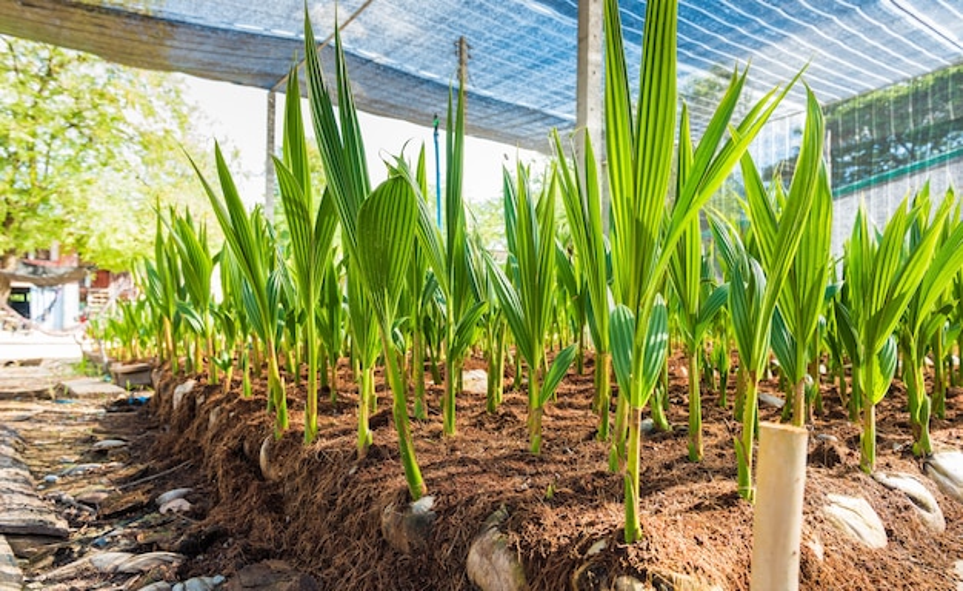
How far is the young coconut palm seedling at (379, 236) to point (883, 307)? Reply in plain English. Around 0.95m.
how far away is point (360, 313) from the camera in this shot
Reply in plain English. It's 1.46m away.
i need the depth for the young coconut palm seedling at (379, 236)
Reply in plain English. Around 1.24m.
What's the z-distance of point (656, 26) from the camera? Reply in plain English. About 0.99m from the camera.
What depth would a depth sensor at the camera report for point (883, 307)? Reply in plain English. It's roughly 1.32m from the lens.
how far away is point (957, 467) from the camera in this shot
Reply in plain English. Around 1.47m.
